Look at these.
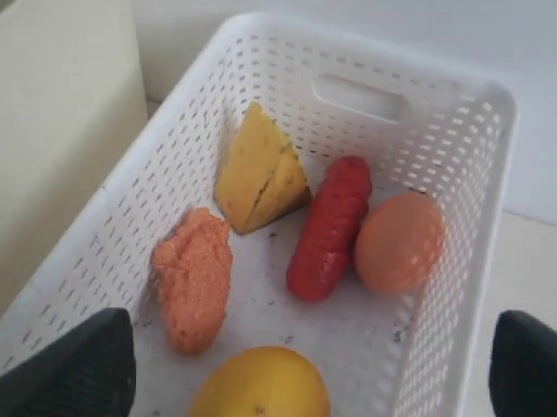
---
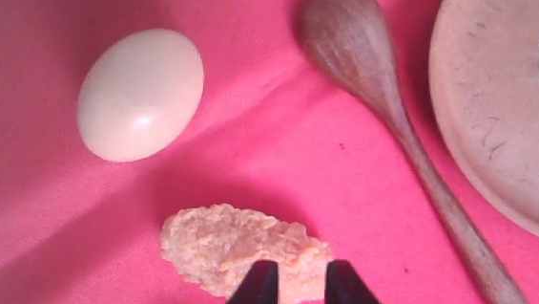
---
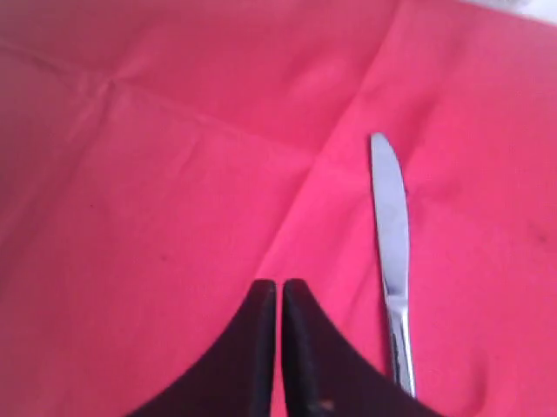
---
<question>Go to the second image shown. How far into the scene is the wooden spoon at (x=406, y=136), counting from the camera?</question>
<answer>20.6 centimetres.</answer>
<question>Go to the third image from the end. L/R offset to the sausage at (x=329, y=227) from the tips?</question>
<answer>Right by 1.2 centimetres.</answer>
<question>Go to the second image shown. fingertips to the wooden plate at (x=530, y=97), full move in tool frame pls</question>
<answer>Right by 10.3 centimetres; up by 2.7 centimetres; forward by 10.1 centimetres.</answer>
